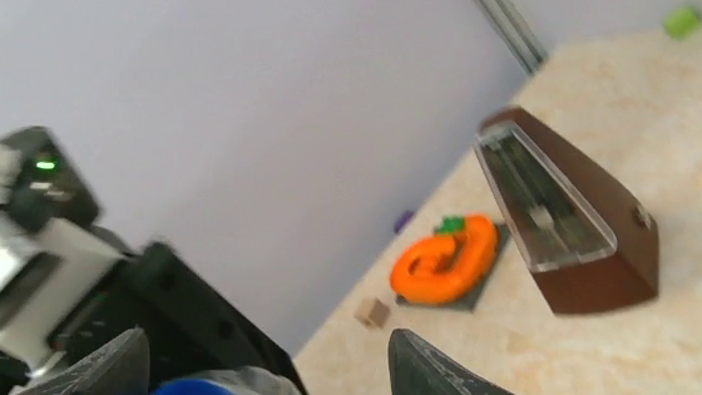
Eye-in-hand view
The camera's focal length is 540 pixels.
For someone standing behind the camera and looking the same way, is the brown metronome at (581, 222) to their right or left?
Right.
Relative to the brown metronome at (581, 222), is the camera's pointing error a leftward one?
Yes.
